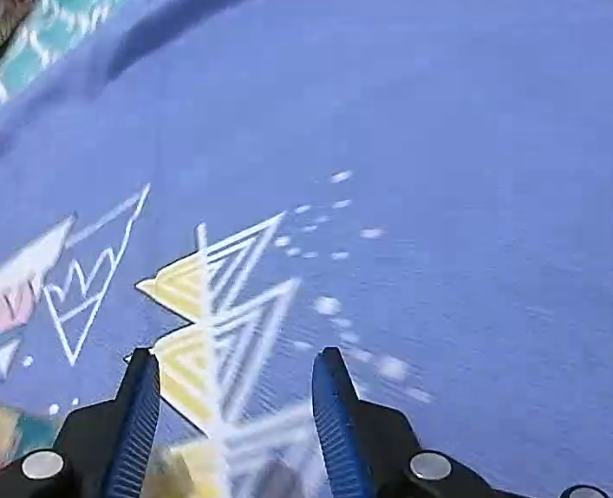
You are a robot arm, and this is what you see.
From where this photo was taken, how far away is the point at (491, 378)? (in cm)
It's 13.2 centimeters away.

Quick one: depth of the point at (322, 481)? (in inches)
Its depth is about 5.4 inches.

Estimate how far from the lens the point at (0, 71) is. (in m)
Roughly 0.750 meters.

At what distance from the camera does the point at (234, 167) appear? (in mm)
244 millimeters.

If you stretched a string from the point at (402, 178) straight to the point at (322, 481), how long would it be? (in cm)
I'd say 10.6 centimeters.

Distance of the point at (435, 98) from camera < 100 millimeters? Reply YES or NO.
NO

